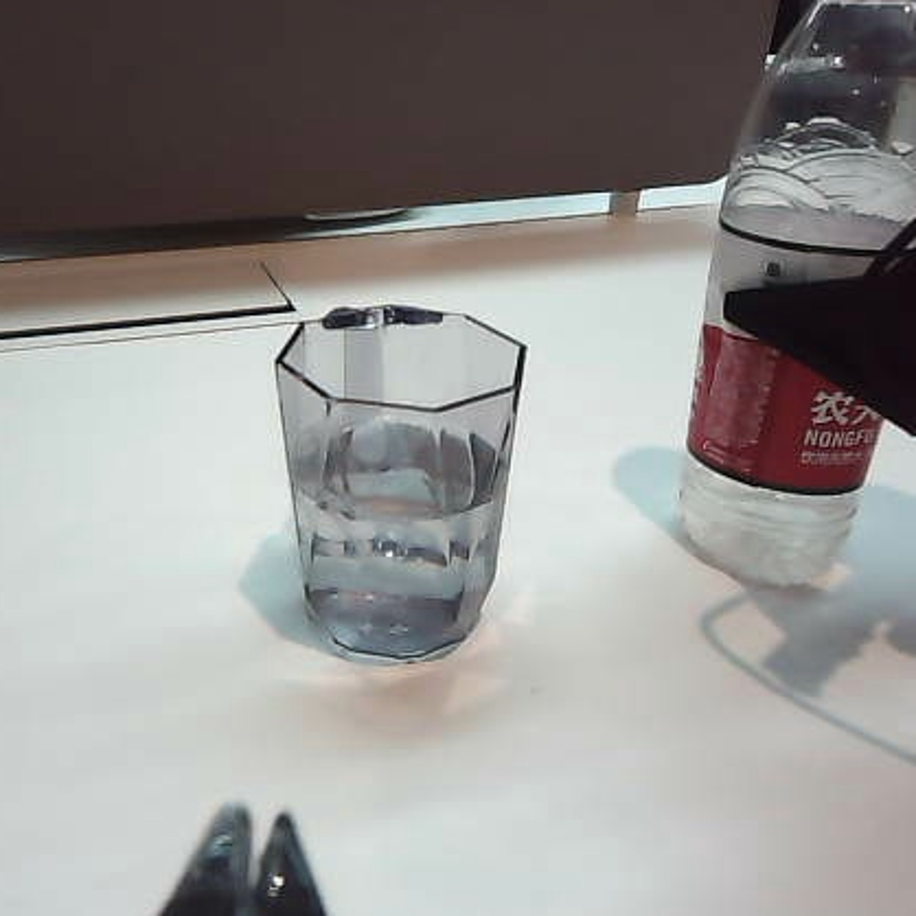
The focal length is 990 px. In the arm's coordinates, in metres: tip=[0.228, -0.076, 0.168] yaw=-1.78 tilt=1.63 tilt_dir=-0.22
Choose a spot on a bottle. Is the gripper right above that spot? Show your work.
Bottle: pixel (809, 167)
Going straight down, the gripper lands: below the picture
Offset right in the picture ≈ 0.152 m
Offset up in the picture ≈ 0.256 m
Picture right, in the arm's axes = (cos(yaw), sin(yaw)) = (cos(-1.78), sin(-1.78)) = (-0.208, -0.978)
Picture up, in the arm's axes = (-sin(yaw), cos(yaw)) = (0.978, -0.208)
Move = offset right × picture right + offset up × picture up = 0.152 × (-0.208, -0.978) + 0.256 × (0.978, -0.208) = (0.219, -0.202) m
Goal = tip + move = (0.228, -0.076) + (0.219, -0.202) = (0.447, -0.278) m
Distance to move = √(0.219² + (-0.202)²) = 0.298 m
Lined up (within 0.02 m)? 0.298 ≥ 0.02, so no
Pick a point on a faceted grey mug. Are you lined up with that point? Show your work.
Faceted grey mug: pixel (397, 496)
Going straight down, the gripper lands: below the picture
Offset right in the picture ≈ 0.021 m
Offset up in the picture ≈ 0.200 m
Picture right, in the arm's axes = (cos(yaw), sin(yaw)) = (cos(-1.78), sin(-1.78)) = (-0.208, -0.978)
Picture up, in the arm's axes = (-sin(yaw), cos(yaw)) = (0.978, -0.208)
Move = offset right × picture right + offset up × picture up = 0.021 × (-0.208, -0.978) + 0.200 × (0.978, -0.208) = (0.191, -0.062) m
Goal = tip + move = (0.228, -0.076) + (0.191, -0.062) = (0.419, -0.138) m
Distance to move = √(0.191² + (-0.062)²) = 0.201 m
Lined up (within 0.02 m)? 0.201 ≥ 0.02, so no
